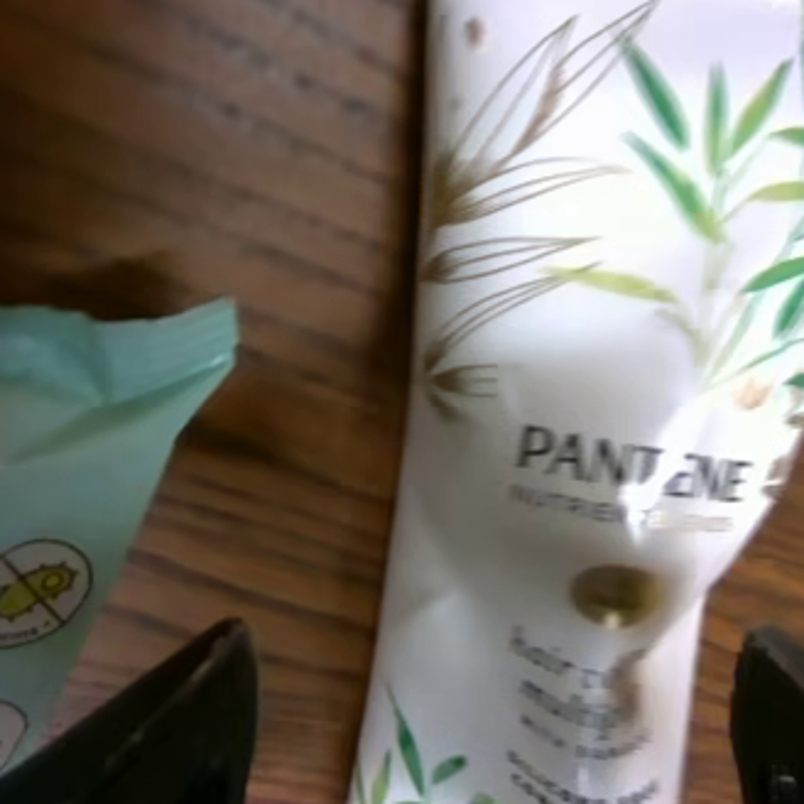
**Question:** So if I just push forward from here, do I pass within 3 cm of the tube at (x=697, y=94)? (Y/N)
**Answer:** N

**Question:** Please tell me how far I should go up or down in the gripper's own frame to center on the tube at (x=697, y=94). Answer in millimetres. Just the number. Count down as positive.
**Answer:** -61

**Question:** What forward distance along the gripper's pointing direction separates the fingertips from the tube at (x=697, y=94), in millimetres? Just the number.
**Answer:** 38

